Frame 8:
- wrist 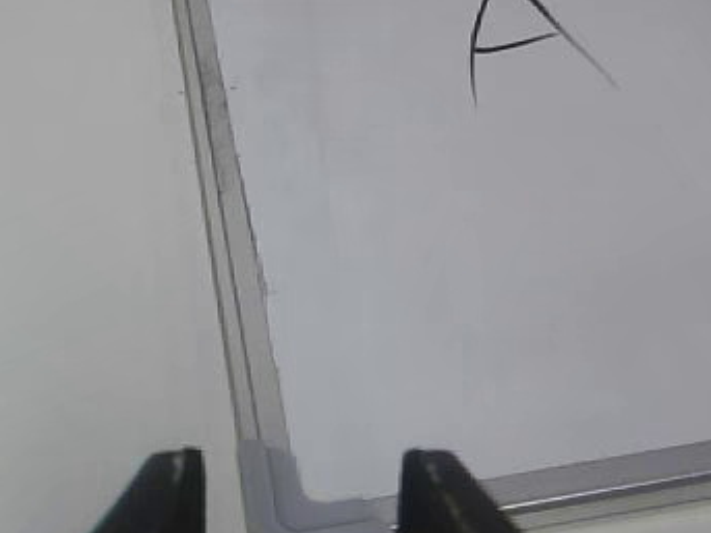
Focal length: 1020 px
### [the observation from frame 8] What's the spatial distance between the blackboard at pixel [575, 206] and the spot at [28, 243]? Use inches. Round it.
That's roughly 9 inches.

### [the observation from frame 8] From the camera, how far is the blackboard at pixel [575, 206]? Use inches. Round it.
Around 17 inches.

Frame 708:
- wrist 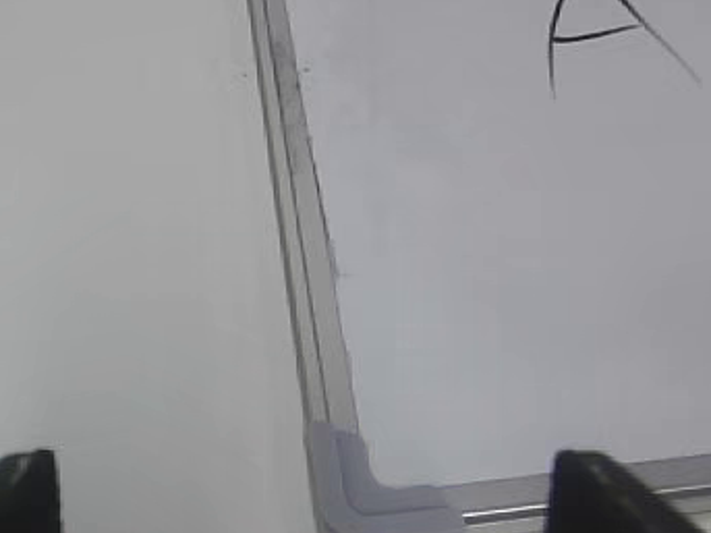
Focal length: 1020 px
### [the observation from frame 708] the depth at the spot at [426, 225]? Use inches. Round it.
Around 17 inches.

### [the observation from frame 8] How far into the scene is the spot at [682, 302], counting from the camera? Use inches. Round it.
Approximately 16 inches.

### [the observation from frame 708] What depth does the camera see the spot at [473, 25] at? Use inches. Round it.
20 inches, roughly.

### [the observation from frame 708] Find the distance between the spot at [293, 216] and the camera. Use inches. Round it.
17 inches, roughly.

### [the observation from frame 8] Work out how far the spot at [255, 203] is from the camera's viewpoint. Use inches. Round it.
I'd say 17 inches.

